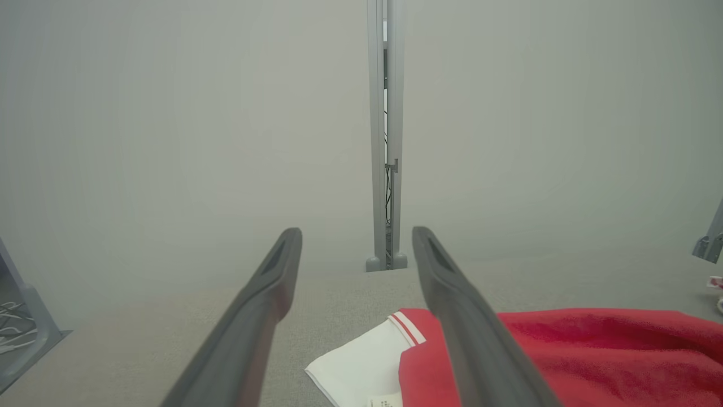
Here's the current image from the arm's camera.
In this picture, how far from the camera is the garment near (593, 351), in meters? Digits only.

0.212

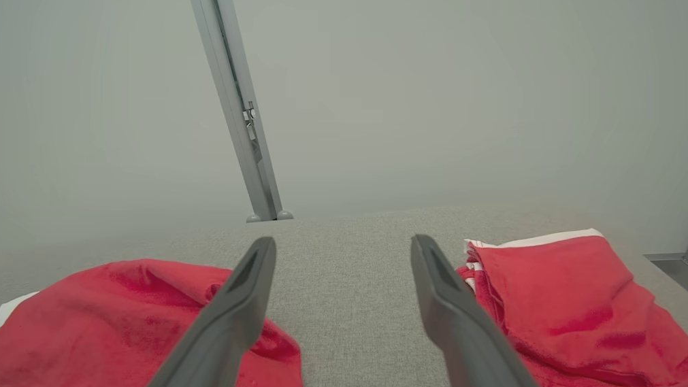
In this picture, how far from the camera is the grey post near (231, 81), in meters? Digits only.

0.695

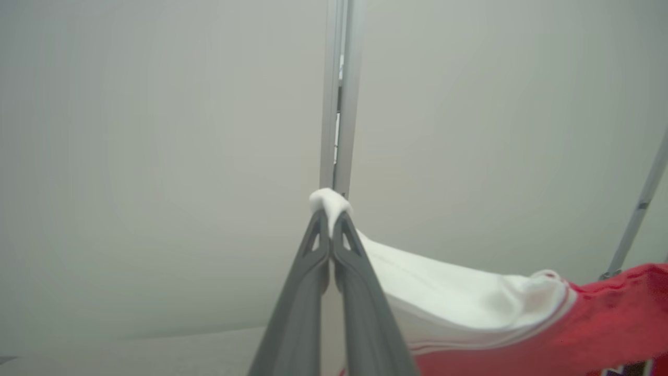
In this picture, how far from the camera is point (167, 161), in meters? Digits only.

0.511

